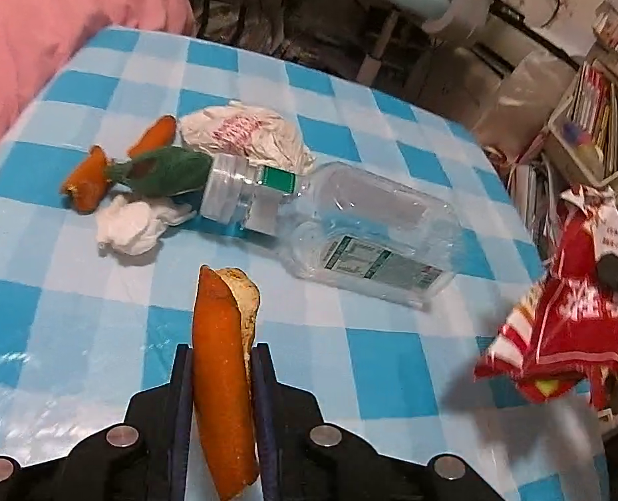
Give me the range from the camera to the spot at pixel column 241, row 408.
Roughly 106 millimeters.

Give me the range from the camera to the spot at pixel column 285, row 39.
Roughly 1346 millimeters.

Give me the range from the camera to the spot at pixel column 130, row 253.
Roughly 197 millimeters.

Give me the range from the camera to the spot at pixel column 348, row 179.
Roughly 233 millimeters.

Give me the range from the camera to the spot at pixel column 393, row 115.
Roughly 458 millimeters.

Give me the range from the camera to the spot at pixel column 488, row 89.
Roughly 970 millimeters.

